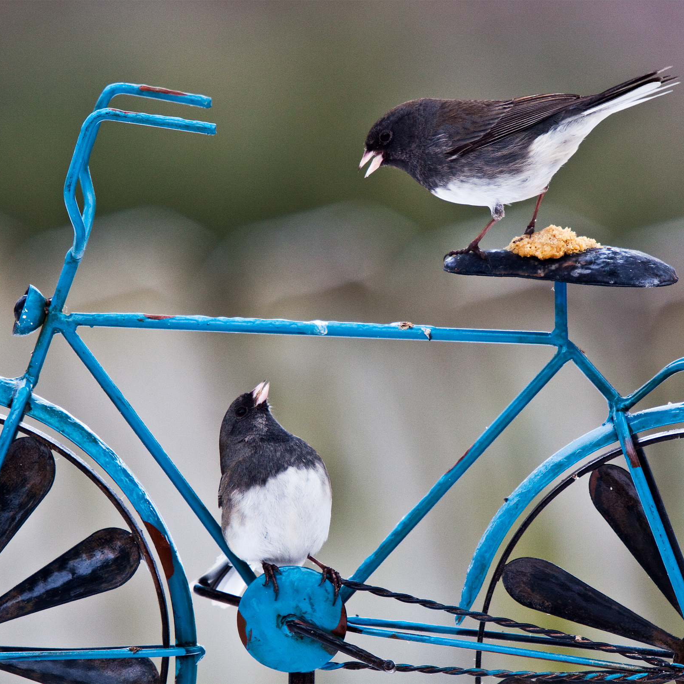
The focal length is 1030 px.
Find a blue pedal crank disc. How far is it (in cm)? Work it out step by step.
Location: (284, 608)
Opposite edges: (247, 647), (332, 592)
Apparent size = sqrt((332 - 247)^2 + (647 - 592)^2) = 101 px
True size ≈ 4.8 cm
Depth = focal length * true size / apparent size = 1030 * 4.8 / 101 = 49.0 cm
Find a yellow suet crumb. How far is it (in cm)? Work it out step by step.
Location: (551, 243)
Opposite edges: (506, 247), (601, 245)
Apparent size = sqrt((601 - 506)^2 + (247 - 245)^2) = 95 px
True size ≈ 4.4 cm
Depth = focal length * true size / apparent size = 1030 * 4.4 / 95 = 47.7 cm
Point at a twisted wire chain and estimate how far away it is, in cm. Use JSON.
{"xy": [515, 626], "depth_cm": 48.2}
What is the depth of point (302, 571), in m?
0.481
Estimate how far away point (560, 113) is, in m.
0.477
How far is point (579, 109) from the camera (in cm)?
47.4
